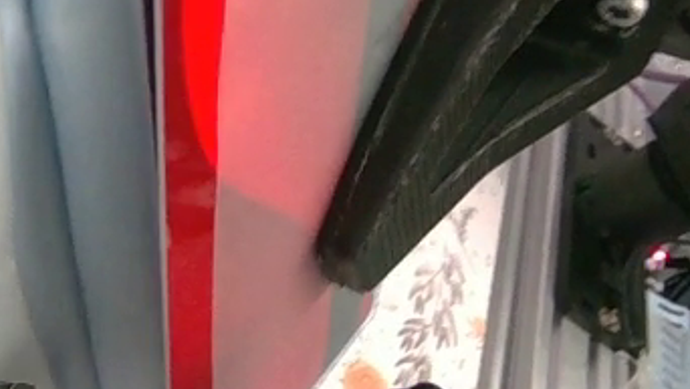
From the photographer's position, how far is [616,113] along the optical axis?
73.9cm

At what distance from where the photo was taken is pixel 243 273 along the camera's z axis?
10.3cm

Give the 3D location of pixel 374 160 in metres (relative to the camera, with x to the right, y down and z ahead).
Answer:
(0.003, -0.005, 0.114)

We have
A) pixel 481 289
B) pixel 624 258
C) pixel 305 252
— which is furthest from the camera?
pixel 624 258

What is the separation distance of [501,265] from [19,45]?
1.690 feet

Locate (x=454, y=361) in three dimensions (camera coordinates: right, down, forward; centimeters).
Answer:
(5.7, 9.1, 50.5)

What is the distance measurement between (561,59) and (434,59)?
0.041m

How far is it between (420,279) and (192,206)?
1.440 ft

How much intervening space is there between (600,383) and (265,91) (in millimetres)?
520

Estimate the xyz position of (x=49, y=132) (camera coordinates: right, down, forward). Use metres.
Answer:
(-0.030, -0.006, 0.084)

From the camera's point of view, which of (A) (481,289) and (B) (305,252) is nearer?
(B) (305,252)

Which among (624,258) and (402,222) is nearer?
(402,222)

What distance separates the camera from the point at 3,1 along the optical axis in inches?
2.83

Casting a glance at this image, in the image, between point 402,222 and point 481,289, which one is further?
point 481,289

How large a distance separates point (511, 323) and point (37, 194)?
0.487 m

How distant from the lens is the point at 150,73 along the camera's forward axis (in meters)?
0.077

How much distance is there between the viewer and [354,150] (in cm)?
11.4

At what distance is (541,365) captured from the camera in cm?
54.7

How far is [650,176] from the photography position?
60.5 cm

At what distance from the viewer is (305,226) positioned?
11.1 cm

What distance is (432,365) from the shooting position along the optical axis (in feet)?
1.616

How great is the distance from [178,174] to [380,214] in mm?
36

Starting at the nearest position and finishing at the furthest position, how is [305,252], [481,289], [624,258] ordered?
1. [305,252]
2. [481,289]
3. [624,258]
